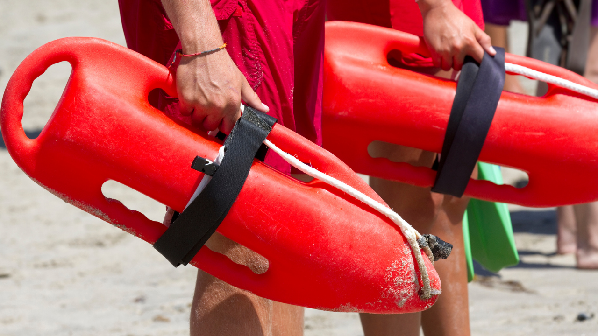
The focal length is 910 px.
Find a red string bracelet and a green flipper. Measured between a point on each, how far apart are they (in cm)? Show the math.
Red string bracelet: at (183, 55), depth ~ 115.6 cm
Green flipper: at (488, 229), depth ~ 191.0 cm
Offset in the image plane ~ 61.0 cm
Depth offset = 191.0 - 115.6 = 75.4 cm
Straight-line distance = sqrt(offset in the image plane**2 + depth offset**2) = sqrt(61.0**2 + 75.4**2) = 97.0 cm
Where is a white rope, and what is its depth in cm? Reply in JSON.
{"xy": [370, 202], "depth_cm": 121.6}
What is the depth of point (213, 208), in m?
1.161
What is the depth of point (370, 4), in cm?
159.6
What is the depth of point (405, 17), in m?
1.593
